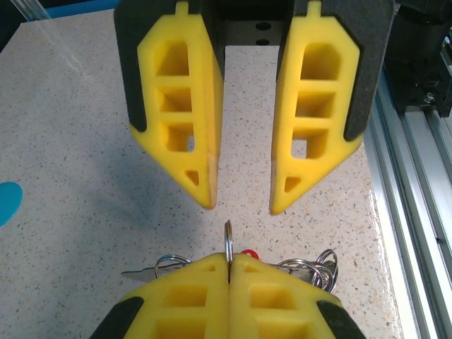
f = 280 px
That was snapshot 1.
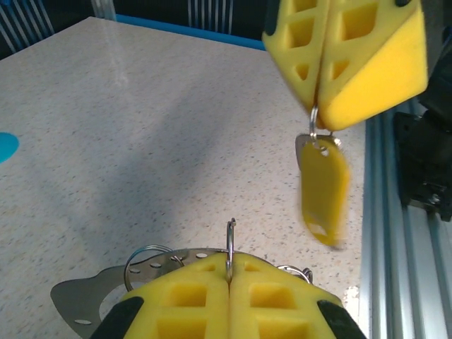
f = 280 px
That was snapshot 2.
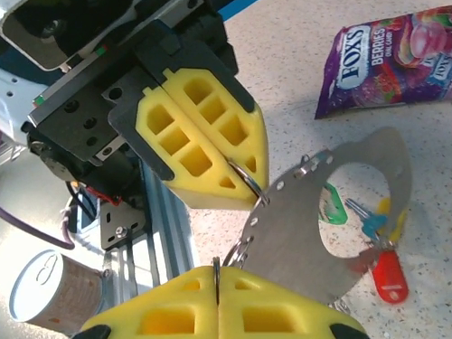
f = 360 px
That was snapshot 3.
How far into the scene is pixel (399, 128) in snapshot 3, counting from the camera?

35.0 cm

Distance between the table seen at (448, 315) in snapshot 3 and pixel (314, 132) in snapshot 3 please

20.8 cm

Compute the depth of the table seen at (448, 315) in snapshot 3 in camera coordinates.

25.3 cm

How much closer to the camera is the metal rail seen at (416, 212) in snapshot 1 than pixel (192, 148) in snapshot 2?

11.5 cm

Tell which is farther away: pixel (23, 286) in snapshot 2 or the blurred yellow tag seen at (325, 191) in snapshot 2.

pixel (23, 286) in snapshot 2

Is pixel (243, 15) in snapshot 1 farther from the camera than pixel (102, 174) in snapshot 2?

nope

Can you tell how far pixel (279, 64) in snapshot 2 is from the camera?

9.7 cm

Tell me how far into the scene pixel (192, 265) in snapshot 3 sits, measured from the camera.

37.2 cm

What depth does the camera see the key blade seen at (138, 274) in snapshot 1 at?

30.3 cm

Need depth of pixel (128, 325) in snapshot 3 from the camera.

6.4 cm

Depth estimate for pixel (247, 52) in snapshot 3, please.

54.0 cm

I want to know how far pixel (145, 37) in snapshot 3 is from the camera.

14.8 cm

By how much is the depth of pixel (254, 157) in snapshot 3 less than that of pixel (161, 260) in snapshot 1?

15.5 cm

